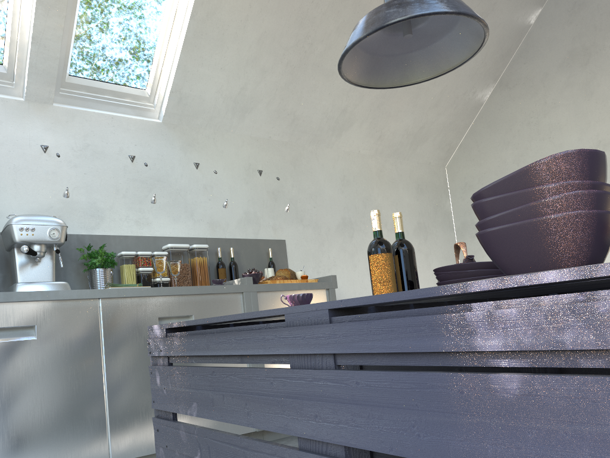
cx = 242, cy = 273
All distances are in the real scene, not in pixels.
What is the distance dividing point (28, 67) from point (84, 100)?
45cm

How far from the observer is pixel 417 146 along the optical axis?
5.41 metres

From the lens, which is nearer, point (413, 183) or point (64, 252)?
point (64, 252)

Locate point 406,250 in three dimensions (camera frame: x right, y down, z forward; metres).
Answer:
(0.61, -0.08, 1.90)

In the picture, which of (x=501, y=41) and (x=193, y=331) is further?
(x=501, y=41)

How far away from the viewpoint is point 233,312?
3.40 m

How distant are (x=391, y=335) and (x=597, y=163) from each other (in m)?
0.47

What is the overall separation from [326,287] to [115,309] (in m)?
1.60

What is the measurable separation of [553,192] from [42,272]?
2808 mm

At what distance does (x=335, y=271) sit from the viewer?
4.70 meters

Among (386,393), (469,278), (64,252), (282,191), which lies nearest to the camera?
(386,393)

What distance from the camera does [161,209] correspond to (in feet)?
12.6

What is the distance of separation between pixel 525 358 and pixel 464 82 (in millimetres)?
5229

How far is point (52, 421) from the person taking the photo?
2706mm

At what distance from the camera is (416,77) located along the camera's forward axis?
174 cm

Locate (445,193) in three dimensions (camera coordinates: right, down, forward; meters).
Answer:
(2.28, -0.88, 5.77)

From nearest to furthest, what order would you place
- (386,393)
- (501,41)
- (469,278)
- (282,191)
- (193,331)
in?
(386,393)
(193,331)
(469,278)
(282,191)
(501,41)

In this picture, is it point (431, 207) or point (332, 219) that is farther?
point (431, 207)

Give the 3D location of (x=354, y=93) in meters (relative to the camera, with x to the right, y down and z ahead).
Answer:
(1.02, -1.58, 4.59)

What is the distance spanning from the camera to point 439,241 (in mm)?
5581

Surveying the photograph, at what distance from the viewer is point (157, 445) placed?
154 cm

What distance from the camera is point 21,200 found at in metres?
3.30

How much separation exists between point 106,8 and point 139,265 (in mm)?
1699
